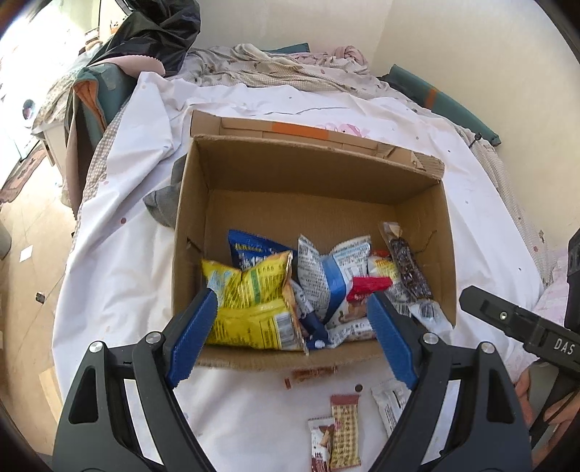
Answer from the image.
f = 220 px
- closer to camera: the spot at pixel [119, 290] or the spot at pixel [371, 57]?
A. the spot at pixel [119, 290]
B. the spot at pixel [371, 57]
- A. the spot at pixel [119, 290]
- What distance separates the spot at pixel [338, 117] from the camera?
A. 0.599 m
B. 0.889 m
- A. 0.599 m
- Find the depth of the spot at pixel [414, 78].
A. 0.663 m
B. 1.003 m
C. 1.518 m
D. 0.438 m
- B. 1.003 m
- Which lies at the greater depth: the spot at pixel [455, 191] or the spot at pixel [268, 423]?
A. the spot at pixel [455, 191]
B. the spot at pixel [268, 423]
- A. the spot at pixel [455, 191]
